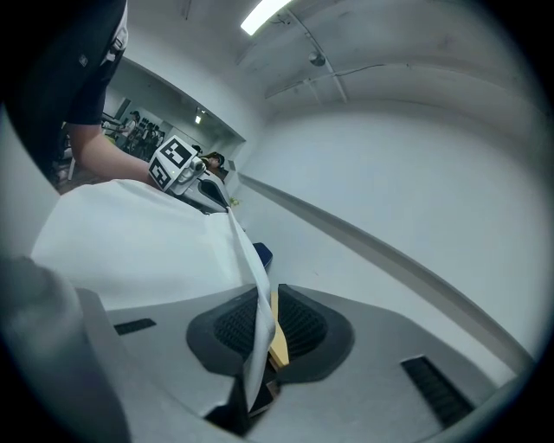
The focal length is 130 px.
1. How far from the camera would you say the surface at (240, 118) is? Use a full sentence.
Measured from the camera, the surface at (240, 118) is 2.15 meters away.
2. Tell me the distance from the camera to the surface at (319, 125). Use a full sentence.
In this image, the depth of the surface at (319, 125) is roughly 1.53 meters.
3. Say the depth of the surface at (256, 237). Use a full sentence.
Along the camera's viewing axis, the surface at (256, 237) is 1.78 meters out.
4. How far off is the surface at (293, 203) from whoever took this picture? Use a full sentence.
The distance between the camera and the surface at (293, 203) comes out to 1.57 meters.
